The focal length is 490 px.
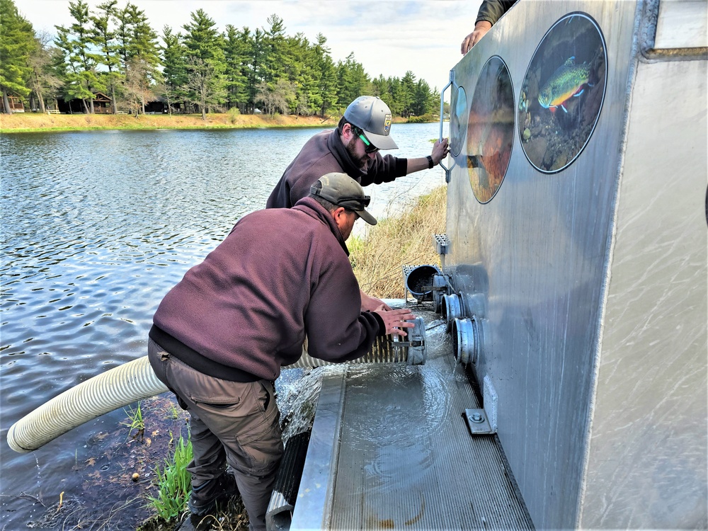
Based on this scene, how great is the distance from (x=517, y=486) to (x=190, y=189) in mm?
16473

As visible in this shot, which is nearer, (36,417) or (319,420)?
(319,420)

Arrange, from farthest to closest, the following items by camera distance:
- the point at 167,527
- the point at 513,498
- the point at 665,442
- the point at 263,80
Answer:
the point at 263,80
the point at 167,527
the point at 513,498
the point at 665,442

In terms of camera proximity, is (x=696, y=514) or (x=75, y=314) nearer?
(x=696, y=514)

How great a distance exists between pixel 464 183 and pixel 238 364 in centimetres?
191

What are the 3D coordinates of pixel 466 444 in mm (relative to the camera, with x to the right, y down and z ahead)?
(585, 932, 2545)

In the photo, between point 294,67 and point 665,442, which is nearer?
point 665,442

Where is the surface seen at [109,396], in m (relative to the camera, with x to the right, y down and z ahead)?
(-1.76, 0.94, 3.52)

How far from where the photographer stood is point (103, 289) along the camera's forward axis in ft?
28.9

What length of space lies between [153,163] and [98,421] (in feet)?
60.3

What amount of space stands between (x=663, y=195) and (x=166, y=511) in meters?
3.88

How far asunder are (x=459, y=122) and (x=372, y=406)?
81.8 inches

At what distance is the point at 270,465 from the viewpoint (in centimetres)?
280

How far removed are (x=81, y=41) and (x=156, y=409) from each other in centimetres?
5477

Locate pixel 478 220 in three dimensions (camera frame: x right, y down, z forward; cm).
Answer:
(73, -26, 286)

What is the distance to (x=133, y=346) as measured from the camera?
695 centimetres

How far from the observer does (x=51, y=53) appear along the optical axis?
46.4 m

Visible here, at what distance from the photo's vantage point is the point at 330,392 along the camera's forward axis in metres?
3.03

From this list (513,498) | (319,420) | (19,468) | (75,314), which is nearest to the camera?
(513,498)

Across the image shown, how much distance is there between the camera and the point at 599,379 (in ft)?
4.65

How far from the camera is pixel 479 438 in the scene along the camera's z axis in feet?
8.51

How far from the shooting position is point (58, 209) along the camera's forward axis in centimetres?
1356

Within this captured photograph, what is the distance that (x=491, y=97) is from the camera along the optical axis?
8.45 feet
